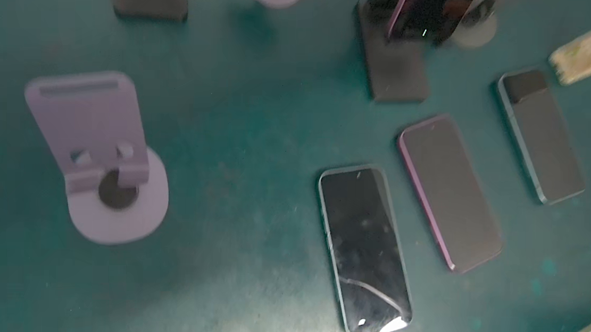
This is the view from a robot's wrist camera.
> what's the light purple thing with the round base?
it looks like a phone stand.
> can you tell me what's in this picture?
a green tabletop seen from above, with several smartphones lying on it, a lilac phone stand on the left and some dark objects along the top edge.
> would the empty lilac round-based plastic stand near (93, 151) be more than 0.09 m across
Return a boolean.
false
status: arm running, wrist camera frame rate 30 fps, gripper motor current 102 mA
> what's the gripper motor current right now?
102 mA
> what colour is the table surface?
dark green, a bit teal
